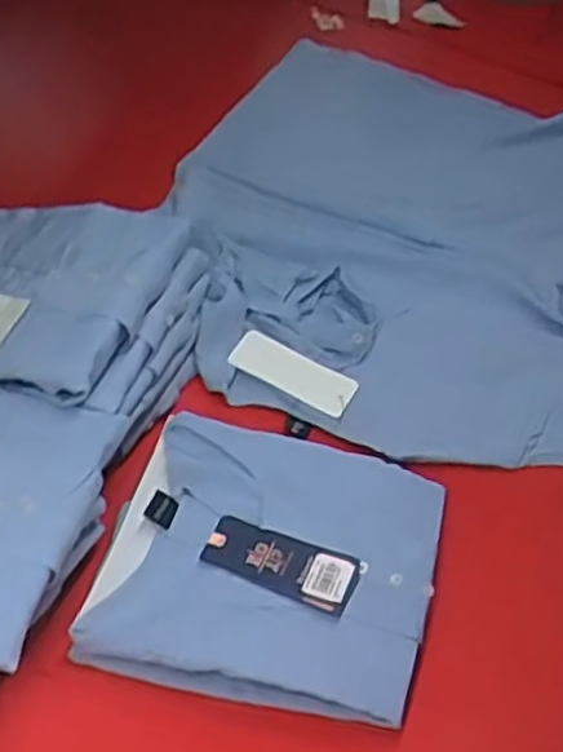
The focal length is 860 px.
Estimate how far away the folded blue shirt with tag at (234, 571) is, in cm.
68.9
